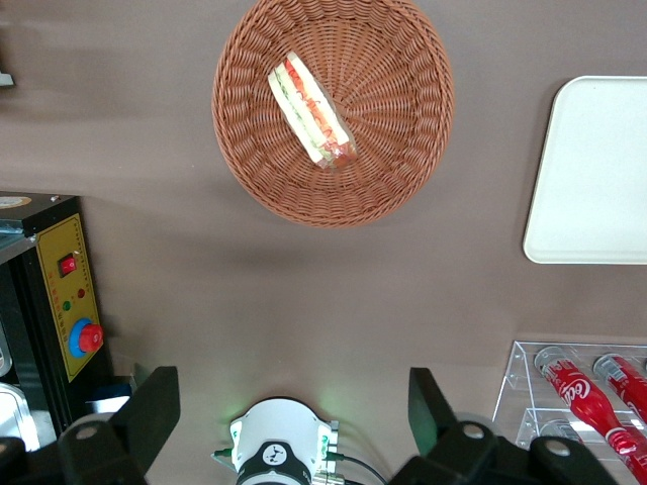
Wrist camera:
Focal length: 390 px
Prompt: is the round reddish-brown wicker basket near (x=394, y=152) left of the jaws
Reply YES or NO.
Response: NO

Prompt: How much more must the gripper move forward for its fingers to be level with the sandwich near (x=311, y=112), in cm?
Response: 30.2 cm

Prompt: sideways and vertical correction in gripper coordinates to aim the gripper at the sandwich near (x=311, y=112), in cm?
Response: left: 0.2 cm / up: 15.5 cm

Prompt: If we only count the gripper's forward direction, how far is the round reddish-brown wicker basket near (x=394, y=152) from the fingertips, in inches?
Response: 15.7 in

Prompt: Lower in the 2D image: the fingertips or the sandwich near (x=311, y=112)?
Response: the fingertips

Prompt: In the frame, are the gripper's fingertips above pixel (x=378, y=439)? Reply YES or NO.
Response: YES

